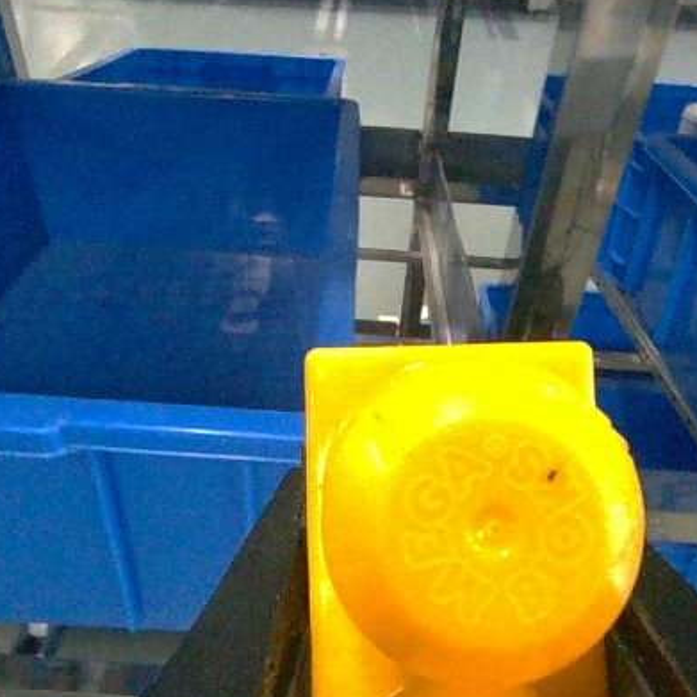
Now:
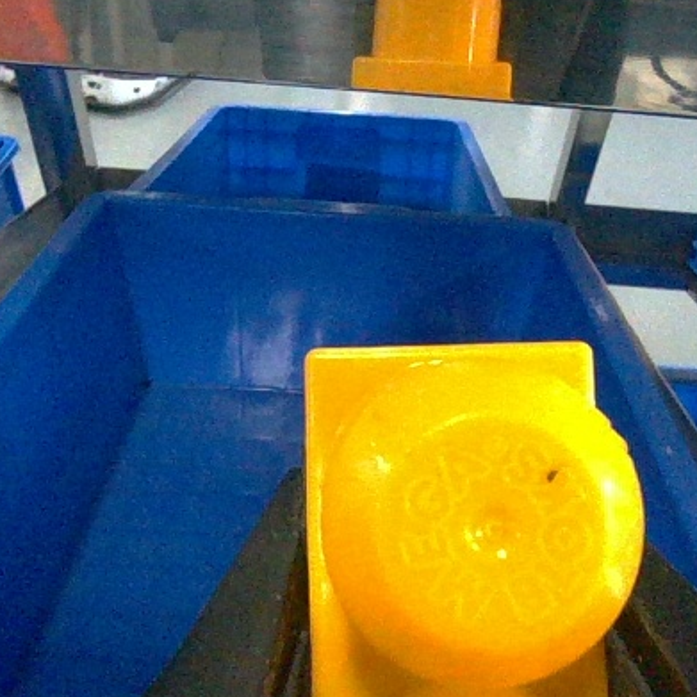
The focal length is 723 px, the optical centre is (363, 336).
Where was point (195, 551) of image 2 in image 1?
[67, 333]
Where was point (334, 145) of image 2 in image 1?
[242, 78]
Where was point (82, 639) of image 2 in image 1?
out of view
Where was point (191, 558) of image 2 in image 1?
[64, 337]
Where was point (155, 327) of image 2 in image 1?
[58, 189]
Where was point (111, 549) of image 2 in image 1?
[4, 331]
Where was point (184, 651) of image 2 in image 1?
on the gripper
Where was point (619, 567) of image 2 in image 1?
on the gripper
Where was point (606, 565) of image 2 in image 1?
on the gripper
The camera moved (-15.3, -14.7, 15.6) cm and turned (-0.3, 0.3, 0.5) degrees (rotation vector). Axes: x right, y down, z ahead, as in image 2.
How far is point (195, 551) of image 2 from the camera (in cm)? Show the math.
In image 1: (67, 333)
Lens distortion: small
Corrected for the turn = (67, 333) rotated by (0.3, -0.3, -0.5) degrees = (63, 332)
Parallax in y = 332 - 551 = -219 px
Pixels from centre = 332 - 336 = -4 px
Depth = (focal length * move down - pixels from centre * move ahead) / parallax = (723 * (-14.7) - (-4) * 15.6) / (-219) = (-10628.1 - (-62.4)) / (-219) = -10565.7 / (-219) = 48.2 cm
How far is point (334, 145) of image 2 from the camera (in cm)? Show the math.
In image 1: (242, 78)
Lens distortion: small
Corrected for the turn = (242, 78) rotated by (0.3, -0.3, -0.5) degrees = (236, 75)
Parallax in x = 236 - 334 = -98 px
Pixels from centre = 236 - 363 = -127 px
Depth = (focal length * move right - pixels from centre * move ahead) / parallax = (723 * (-15.3) - (-127) * 15.6) / (-98) = (-11061.9 - (-1981.2)) / (-98) = -9080.7 / (-98) = 92.7 cm
